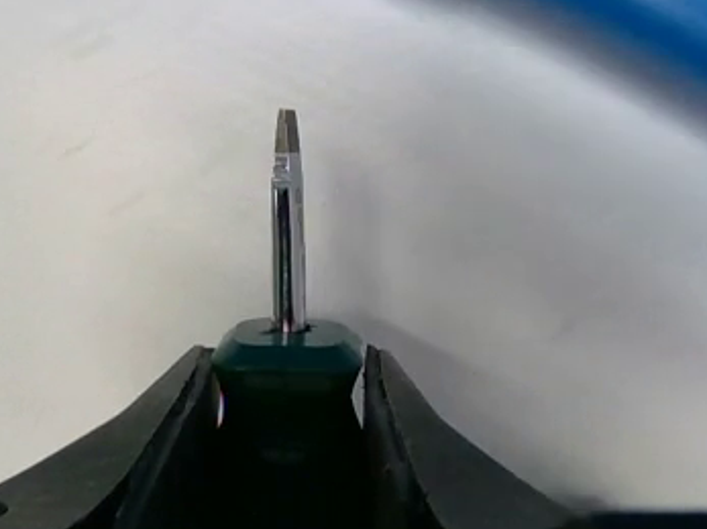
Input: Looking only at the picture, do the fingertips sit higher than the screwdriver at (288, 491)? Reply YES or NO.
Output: YES.
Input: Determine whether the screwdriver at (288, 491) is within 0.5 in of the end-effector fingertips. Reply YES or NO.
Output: NO.
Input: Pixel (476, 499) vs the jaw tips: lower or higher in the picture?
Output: Lower.
